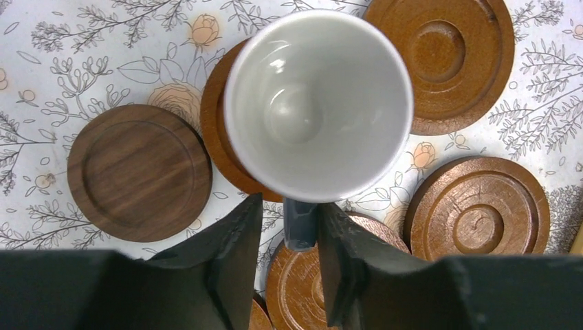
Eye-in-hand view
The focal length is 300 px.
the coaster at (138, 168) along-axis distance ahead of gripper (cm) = 3.9
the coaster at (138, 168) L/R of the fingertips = left
